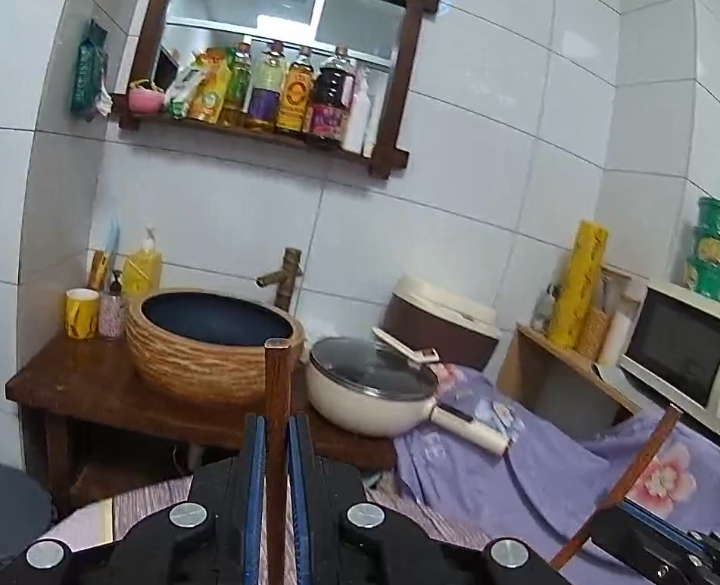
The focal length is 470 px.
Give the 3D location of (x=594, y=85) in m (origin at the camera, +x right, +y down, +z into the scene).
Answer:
(0.801, -0.671, 1.285)

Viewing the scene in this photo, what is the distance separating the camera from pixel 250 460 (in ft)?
0.303

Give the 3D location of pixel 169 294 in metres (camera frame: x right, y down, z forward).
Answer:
(-0.445, 0.004, 1.025)

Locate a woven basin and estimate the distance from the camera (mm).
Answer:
(216, 357), 796 mm

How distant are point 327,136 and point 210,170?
31.8 cm

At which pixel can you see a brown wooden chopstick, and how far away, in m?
(276,402), 0.114 m

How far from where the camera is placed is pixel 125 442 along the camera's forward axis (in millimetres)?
1026

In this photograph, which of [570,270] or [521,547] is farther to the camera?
[570,270]

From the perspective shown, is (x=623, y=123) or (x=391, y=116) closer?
(x=391, y=116)

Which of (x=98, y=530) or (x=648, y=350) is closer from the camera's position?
(x=98, y=530)

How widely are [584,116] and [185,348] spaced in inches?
53.13

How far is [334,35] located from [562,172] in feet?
2.600

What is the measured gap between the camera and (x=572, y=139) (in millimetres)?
1314

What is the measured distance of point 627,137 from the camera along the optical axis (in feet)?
4.125

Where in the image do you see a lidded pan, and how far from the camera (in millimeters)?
(375, 387), 875 millimeters

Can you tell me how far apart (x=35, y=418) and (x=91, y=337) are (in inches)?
9.73

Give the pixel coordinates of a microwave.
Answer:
(696, 357)

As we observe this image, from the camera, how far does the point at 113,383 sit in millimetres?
830

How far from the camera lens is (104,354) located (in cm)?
93.3

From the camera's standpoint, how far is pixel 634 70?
1.214 meters

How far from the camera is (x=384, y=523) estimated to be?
0.075 metres
